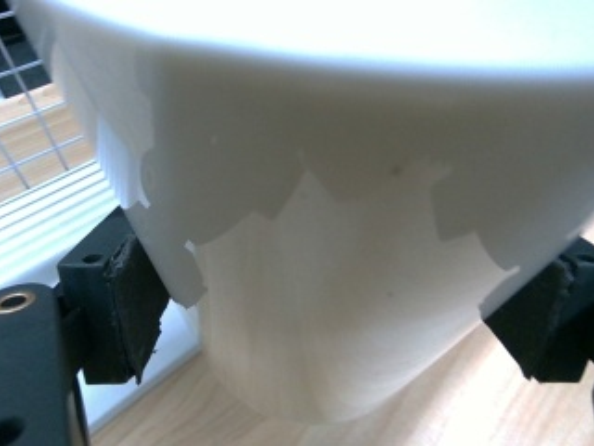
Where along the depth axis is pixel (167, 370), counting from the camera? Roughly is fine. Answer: 180 mm
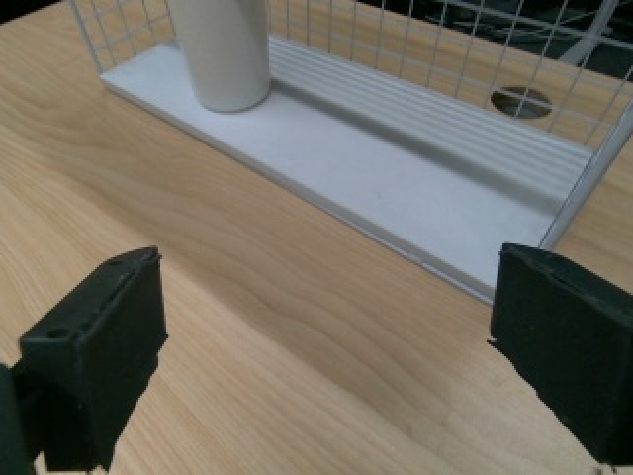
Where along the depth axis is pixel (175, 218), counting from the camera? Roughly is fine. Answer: 298 mm
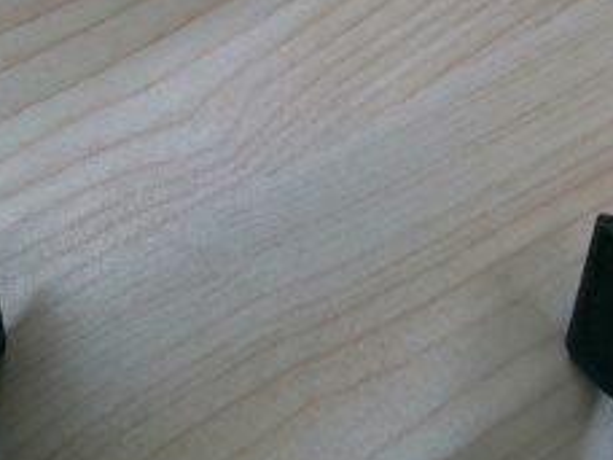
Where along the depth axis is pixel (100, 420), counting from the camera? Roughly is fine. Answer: 89 mm
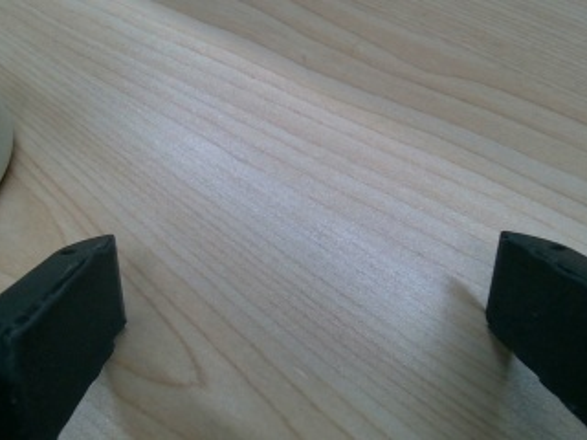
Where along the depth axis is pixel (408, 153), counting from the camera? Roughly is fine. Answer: 125 mm
